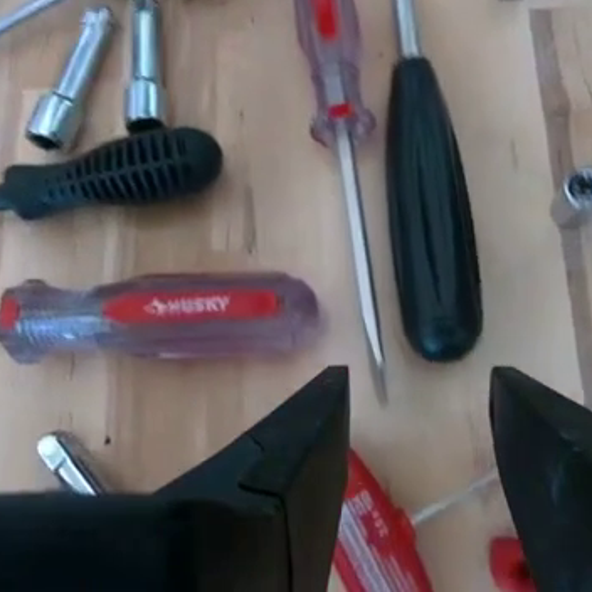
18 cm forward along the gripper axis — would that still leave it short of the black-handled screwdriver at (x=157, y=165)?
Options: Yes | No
No
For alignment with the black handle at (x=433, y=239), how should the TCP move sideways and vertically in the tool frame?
1 cm to the right, then 1 cm up
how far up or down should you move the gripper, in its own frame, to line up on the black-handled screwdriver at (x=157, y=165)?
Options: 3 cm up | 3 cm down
3 cm up
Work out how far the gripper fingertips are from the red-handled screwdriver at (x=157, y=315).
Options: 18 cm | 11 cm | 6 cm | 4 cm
11 cm
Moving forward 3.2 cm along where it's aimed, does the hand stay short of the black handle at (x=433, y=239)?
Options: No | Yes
Yes
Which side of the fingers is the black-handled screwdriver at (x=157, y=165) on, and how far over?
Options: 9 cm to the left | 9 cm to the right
9 cm to the left
